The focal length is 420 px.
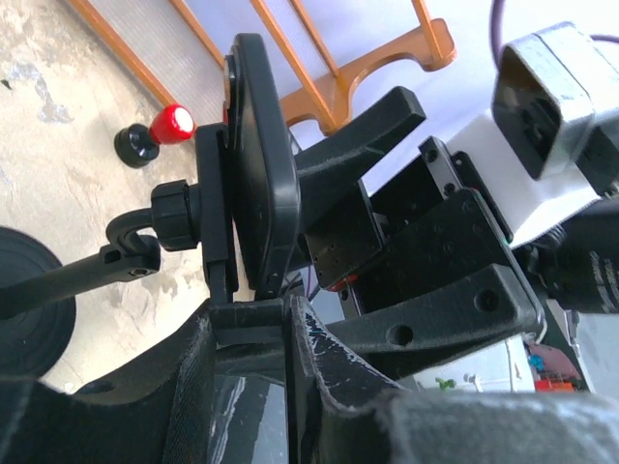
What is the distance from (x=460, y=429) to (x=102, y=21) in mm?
485

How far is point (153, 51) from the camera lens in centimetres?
47.9

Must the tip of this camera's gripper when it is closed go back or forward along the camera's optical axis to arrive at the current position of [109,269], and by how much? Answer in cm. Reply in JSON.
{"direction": "forward", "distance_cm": 4.9}

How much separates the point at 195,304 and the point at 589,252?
34.7 centimetres

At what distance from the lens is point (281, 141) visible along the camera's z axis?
106 mm

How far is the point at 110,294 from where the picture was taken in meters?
0.342

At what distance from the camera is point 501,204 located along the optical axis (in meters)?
0.176

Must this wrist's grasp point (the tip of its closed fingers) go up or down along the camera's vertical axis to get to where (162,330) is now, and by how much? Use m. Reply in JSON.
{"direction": "down", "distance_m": 0.066}

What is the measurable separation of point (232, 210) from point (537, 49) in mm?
117

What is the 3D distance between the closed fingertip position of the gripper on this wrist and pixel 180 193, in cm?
5.0

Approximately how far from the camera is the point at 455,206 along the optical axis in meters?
0.177

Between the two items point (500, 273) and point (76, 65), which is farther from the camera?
point (76, 65)

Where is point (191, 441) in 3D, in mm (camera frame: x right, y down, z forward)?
(-25, 44, 85)

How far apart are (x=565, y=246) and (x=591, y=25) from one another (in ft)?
1.922

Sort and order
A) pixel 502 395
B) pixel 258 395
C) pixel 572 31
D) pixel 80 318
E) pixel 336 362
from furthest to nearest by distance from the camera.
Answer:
1. pixel 258 395
2. pixel 80 318
3. pixel 572 31
4. pixel 336 362
5. pixel 502 395

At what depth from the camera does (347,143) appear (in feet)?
0.658

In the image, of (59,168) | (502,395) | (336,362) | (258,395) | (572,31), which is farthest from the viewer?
(258,395)

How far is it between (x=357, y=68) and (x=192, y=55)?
0.739ft

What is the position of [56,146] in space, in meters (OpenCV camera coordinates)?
(-0.215, -0.073, 0.337)

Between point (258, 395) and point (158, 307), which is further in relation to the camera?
point (258, 395)

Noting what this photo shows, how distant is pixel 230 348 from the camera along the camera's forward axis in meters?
0.155

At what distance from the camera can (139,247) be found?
18.6 centimetres

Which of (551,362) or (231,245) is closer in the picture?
(231,245)

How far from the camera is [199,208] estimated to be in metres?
0.142

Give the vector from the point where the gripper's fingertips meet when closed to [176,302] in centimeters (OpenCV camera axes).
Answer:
(-11.5, 4.4, 26.0)

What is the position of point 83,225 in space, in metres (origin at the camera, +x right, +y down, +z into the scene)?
(-0.191, -0.005, 0.338)

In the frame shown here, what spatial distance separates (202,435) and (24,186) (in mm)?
293
